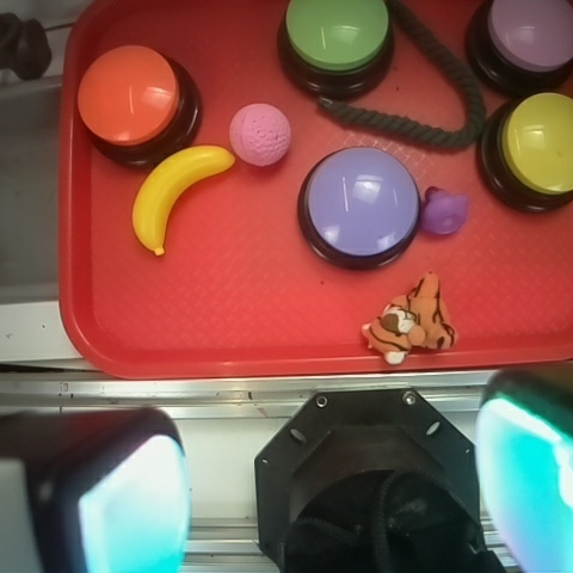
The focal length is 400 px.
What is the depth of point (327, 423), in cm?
26.3
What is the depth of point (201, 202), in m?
0.287
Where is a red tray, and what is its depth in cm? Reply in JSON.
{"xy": [91, 346], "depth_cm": 27.2}
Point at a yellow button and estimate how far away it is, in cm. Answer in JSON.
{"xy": [550, 145], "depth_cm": 25.4}
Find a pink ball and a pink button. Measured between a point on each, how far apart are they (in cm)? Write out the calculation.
Pink ball: pixel (259, 134), depth ≈ 26.2 cm
Pink button: pixel (533, 34), depth ≈ 25.4 cm
Offset across the image ≈ 19.9 cm
Depth offset = 26.2 - 25.4 = 0.8 cm
Straight-line distance = sqrt(offset across the image^2 + depth offset^2) = sqrt(19.9^2 + 0.8^2) = 19.9 cm
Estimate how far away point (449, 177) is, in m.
0.286
